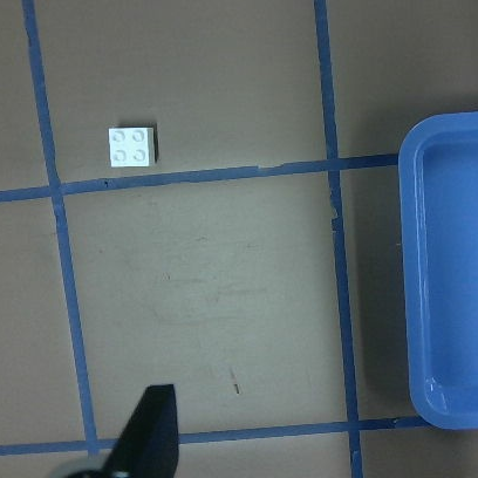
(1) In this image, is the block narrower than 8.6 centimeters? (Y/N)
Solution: Y
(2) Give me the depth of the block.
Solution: 44.8 centimeters
